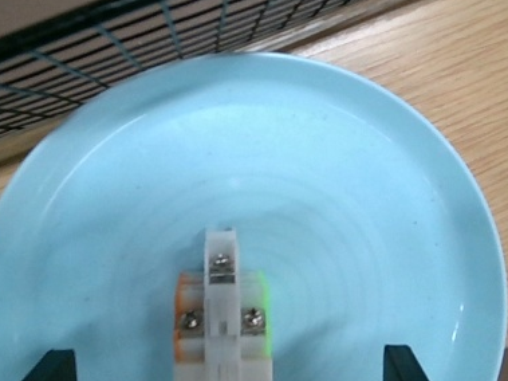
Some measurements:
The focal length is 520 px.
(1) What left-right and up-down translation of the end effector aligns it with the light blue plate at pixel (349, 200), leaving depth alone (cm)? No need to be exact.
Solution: right: 4 and up: 4
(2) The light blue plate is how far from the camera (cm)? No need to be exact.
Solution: 20
